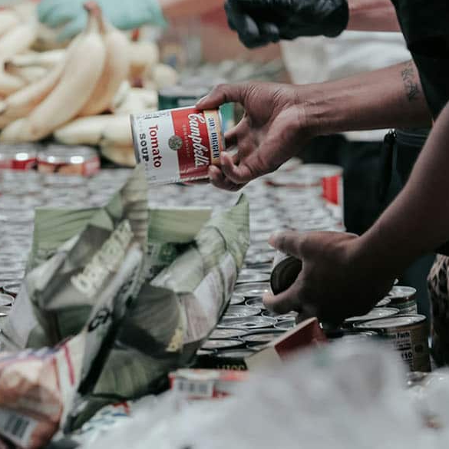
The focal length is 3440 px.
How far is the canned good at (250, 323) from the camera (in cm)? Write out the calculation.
Edges: (219, 324), (276, 321)
Actual size ≈ 6.2 cm
Size in pixels = √((276 - 219)² + (324 - 321)²) = 57 px
Depth = focal length × actual size / size in pixels = 3440 × 6.2 / 57 = 374.2 cm
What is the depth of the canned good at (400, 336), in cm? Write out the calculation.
Edges: (356, 327), (429, 328)
Actual size ≈ 7.7 cm
Size in pixels = √((429 - 356)² + (328 - 327)²) = 73 px
Depth = focal length × actual size / size in pixels = 3440 × 7.7 / 73 = 362.8 cm
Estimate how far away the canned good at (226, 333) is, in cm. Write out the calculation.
Edges: (210, 333), (248, 333)
Actual size ≈ 4.0 cm
Size in pixels = 248 - 210 = 38 px
Depth = focal length × actual size / size in pixels = 3440 × 4.0 / 38 = 362.1 cm
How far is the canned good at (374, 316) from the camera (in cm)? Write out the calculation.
Edges: (342, 326), (396, 308)
Actual size ≈ 6.2 cm
Size in pixels = √((396 - 342)² + (326 - 308)²) = 57 px
Depth = focal length × actual size / size in pixels = 3440 × 6.2 / 57 = 374.2 cm
